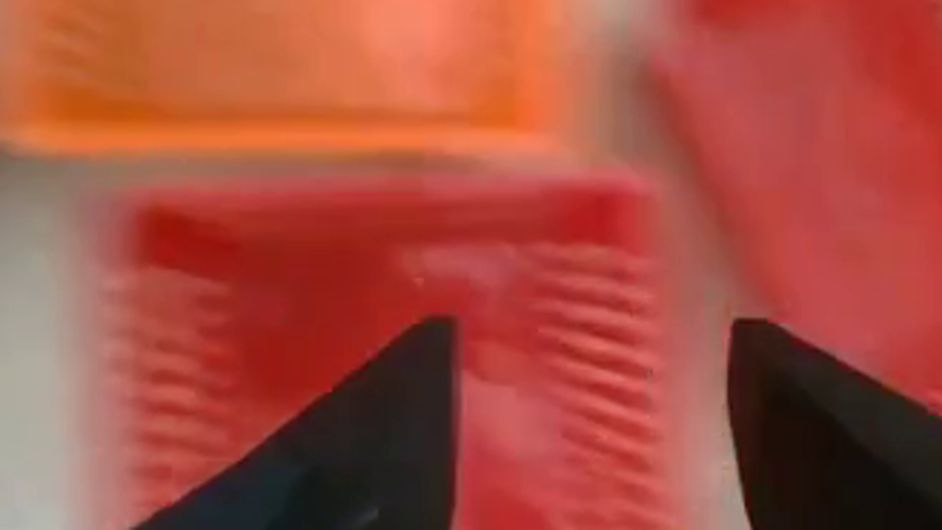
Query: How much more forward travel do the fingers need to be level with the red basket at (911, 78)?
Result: Estimated 17.1 centimetres.
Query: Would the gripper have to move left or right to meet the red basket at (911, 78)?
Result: I'd say right.
